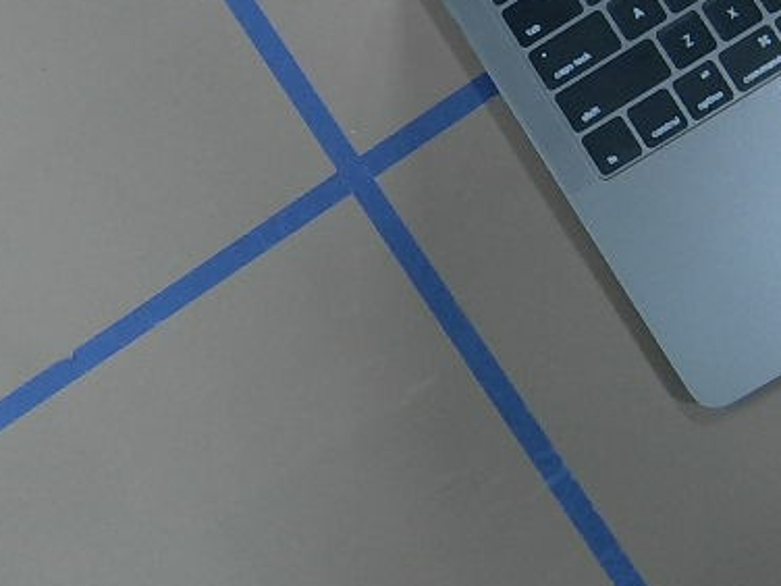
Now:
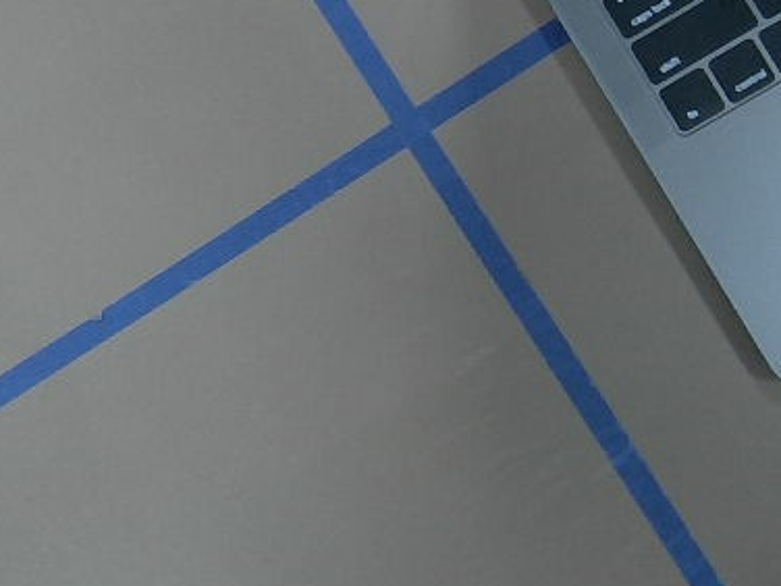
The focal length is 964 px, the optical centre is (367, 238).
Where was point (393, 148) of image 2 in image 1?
[339, 194]
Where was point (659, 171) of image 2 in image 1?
[583, 212]
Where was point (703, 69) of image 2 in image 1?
[621, 117]
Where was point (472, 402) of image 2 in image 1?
[416, 429]
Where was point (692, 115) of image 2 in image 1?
[612, 160]
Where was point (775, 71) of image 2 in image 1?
[688, 118]
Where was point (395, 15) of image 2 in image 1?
[338, 71]
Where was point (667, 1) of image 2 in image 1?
[588, 54]
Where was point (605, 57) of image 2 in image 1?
[531, 107]
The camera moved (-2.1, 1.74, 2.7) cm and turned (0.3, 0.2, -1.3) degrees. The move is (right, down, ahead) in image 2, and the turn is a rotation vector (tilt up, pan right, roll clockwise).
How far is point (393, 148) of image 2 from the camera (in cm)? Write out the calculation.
In image 1: (339, 194)
Lens distortion: small
Without the rotation = (339, 194) rotated by (-0.3, -0.2, 1.3) degrees = (337, 198)
Disparity in x = 337 - 393 = -56 px
Pixels from centre = 337 - 367 = -30 px
Depth = (focal length × move right - pixels from centre × move ahead) / disparity = (964 × (-2.1) - (-30) × 2.7) / (-56) = (-2024.4 - (-81)) / (-56) = -1943.4 / (-56) = 34.7 cm
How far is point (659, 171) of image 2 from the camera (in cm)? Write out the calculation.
In image 1: (583, 212)
Lens distortion: small
Without the rotation = (583, 212) rotated by (-0.3, -0.2, 1.3) degrees = (580, 222)
Disparity in x = 580 - 659 = -79 px
Pixels from centre = 580 - 367 = 213 px
Depth = (focal length × move right - pixels from centre × move ahead) / disparity = (964 × (-2.1) - 213 × 2.7) / (-79) = (-2024.4 - 575.1) / (-79) = -2599.5 / (-79) = 32.9 cm
